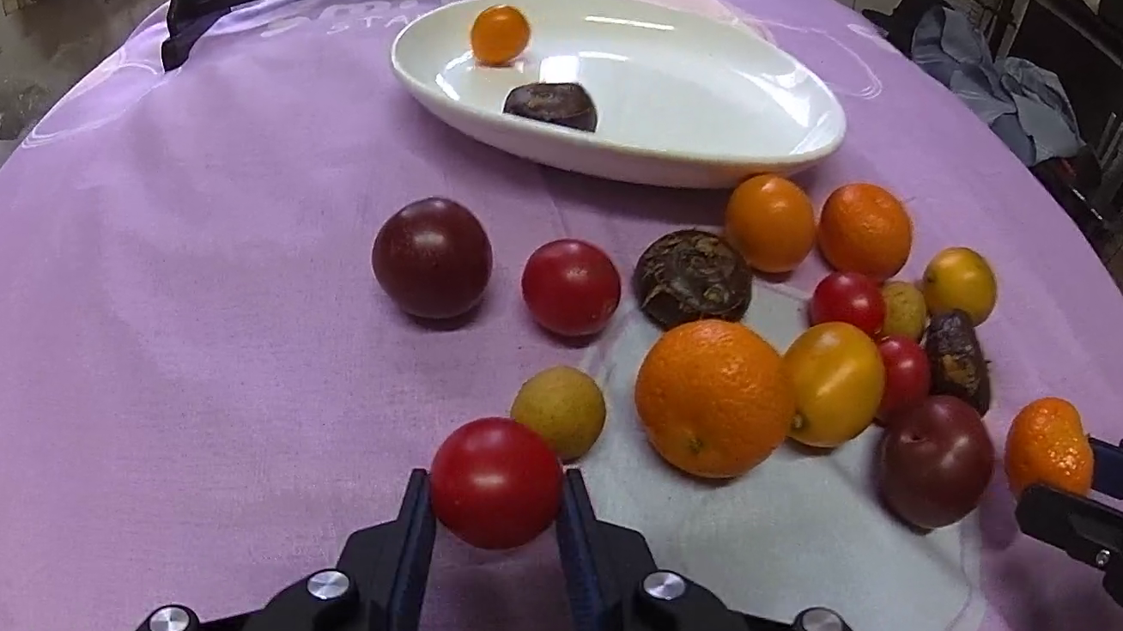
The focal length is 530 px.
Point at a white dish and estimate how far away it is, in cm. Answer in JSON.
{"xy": [714, 133], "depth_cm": 24.7}
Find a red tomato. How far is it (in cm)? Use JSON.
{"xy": [496, 482], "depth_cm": 10.7}
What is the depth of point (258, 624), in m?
0.068
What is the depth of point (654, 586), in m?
0.077
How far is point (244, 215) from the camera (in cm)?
21.5
